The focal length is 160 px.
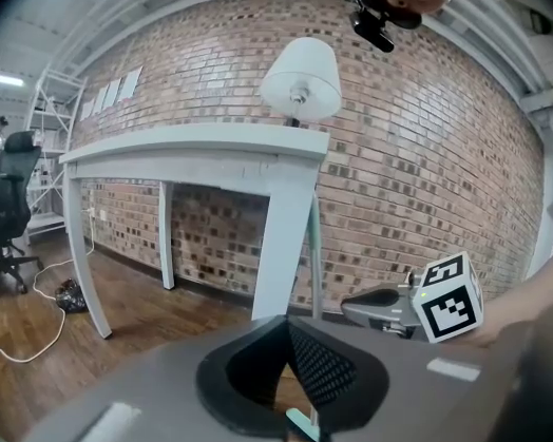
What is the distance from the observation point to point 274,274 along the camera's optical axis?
20.4cm

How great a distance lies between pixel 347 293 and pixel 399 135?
918mm

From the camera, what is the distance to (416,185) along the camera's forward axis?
0.680 meters

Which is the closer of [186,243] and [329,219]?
[329,219]

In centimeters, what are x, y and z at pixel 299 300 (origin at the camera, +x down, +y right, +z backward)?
(45.5, 12.9, -84.0)

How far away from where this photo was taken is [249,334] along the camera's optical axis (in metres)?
0.071

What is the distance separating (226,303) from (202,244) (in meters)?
0.395

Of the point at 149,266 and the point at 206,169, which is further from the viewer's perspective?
the point at 149,266

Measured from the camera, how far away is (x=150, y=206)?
2.954 ft

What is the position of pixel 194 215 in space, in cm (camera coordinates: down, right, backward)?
(-3.6, -46.4, -85.7)

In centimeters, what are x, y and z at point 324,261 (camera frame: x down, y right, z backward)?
(20.9, 25.3, -79.5)

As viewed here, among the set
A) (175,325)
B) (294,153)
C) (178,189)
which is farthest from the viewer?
(178,189)

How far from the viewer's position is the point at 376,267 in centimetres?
76.1

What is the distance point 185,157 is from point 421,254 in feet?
3.715

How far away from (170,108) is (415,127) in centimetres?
143.2

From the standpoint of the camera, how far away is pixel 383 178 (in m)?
0.705

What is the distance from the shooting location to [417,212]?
0.695 metres

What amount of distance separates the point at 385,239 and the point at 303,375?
0.874m

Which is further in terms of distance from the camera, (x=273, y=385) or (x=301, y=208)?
(x=301, y=208)

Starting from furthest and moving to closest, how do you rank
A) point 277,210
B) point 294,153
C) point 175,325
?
point 175,325, point 277,210, point 294,153

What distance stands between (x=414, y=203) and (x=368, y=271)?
455 mm

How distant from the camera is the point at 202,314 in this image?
29.51 inches

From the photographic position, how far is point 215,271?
887 millimetres
